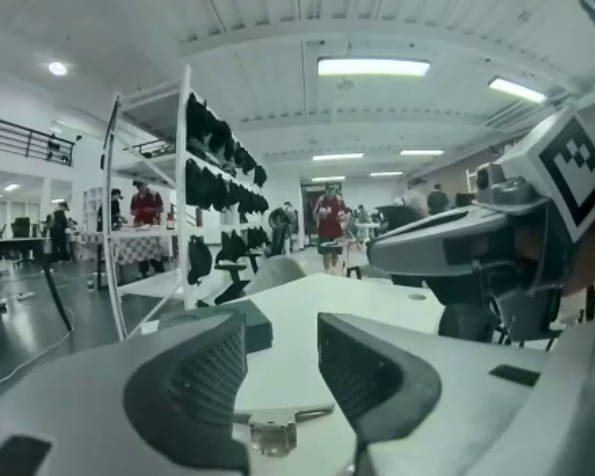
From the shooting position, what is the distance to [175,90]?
916 millimetres

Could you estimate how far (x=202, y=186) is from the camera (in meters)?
1.027

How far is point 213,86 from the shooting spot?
2173mm

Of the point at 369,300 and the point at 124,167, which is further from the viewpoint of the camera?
the point at 124,167

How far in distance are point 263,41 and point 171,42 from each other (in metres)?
0.932

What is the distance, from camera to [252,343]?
42.9 centimetres

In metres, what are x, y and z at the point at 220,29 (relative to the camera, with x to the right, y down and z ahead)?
(-0.718, -1.977, 1.282)

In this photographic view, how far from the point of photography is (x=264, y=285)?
1367 millimetres

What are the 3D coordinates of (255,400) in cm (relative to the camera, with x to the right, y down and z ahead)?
(-6.6, 27.6, 29.7)

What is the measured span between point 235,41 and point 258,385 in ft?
7.776

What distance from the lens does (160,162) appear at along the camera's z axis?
962 mm

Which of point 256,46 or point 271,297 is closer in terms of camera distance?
point 271,297

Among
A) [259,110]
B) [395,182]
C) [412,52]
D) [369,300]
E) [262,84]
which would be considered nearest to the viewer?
[369,300]

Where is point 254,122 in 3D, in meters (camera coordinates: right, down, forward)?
(-0.788, -2.117, 3.343)

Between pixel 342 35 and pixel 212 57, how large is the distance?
4.664ft

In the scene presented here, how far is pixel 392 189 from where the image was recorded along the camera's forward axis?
5.471 meters

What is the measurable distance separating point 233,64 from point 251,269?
7.799ft

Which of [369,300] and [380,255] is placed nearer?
[380,255]

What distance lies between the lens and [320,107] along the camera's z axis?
10.064 ft

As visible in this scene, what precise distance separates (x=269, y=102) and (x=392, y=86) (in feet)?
6.318

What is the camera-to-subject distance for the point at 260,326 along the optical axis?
431mm

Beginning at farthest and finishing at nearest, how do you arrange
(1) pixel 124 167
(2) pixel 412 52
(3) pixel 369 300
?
(2) pixel 412 52 → (1) pixel 124 167 → (3) pixel 369 300

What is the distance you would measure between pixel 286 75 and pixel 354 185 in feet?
12.442
